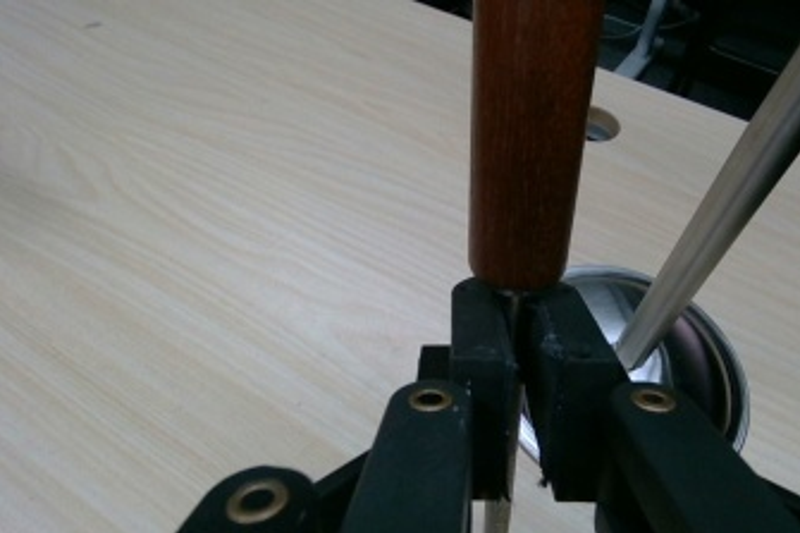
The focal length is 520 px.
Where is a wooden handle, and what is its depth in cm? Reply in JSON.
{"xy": [533, 34], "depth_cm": 7.1}
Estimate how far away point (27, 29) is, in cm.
46.1
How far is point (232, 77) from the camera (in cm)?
44.0
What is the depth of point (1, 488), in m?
0.241
